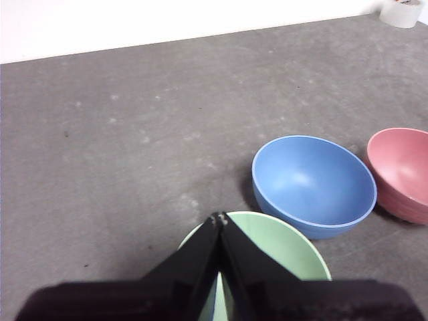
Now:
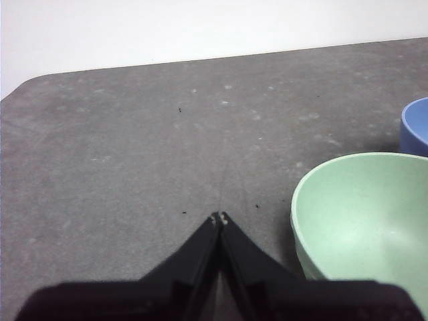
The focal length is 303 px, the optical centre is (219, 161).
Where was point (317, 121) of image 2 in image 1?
[199, 141]
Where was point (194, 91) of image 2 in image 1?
[78, 104]
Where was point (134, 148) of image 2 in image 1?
[23, 193]
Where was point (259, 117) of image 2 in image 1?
[147, 139]
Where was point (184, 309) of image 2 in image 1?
on the gripper
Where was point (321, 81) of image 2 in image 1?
[203, 87]
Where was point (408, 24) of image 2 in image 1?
[279, 12]
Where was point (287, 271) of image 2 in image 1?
on the gripper
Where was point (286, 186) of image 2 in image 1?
[173, 221]
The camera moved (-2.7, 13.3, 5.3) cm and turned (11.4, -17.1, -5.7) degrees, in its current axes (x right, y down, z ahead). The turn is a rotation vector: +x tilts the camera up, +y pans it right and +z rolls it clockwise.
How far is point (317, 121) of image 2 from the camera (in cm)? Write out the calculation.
In image 1: (199, 141)
Lens distortion: small
Without the rotation = (199, 141) rotated by (-11.4, 17.1, 5.7) degrees = (290, 205)
Disparity in y = 205 - 121 = 84 px
Pixels from centre = 205 - 161 = 44 px
Depth = (focal length × move down - pixels from centre × move ahead) / disparity = (303 × 13.3 - 44 × 5.3) / 84 = (4029.9 - 233.2) / 84 = 3796.7 / 84 = 45.2 cm
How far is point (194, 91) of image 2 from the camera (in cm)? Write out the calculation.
In image 1: (78, 104)
Lens distortion: small
Without the rotation = (78, 104) rotated by (-11.4, 17.1, 5.7) degrees = (182, 159)
Disparity in y = 159 - 91 = 68 px
Pixels from centre = 159 - 161 = -2 px
Depth = (focal length × move down - pixels from centre × move ahead) / disparity = (303 × 13.3 - (-2) × 5.3) / 68 = (4029.9 - (-10.6)) / 68 = 4040.5 / 68 = 59.4 cm
